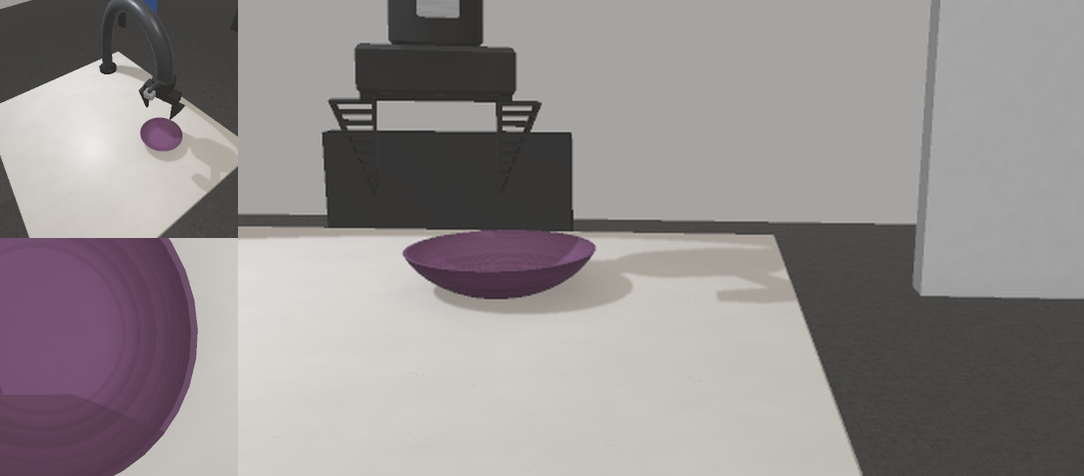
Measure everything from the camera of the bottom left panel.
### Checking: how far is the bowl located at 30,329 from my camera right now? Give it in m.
About 0.207m.

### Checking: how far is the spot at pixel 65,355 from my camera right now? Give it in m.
About 0.209m.

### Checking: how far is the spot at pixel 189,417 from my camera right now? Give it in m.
About 0.219m.

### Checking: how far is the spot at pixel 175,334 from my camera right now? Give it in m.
About 0.188m.

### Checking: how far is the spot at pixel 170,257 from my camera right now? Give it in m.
About 0.173m.

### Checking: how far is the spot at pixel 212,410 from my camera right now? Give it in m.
About 0.218m.

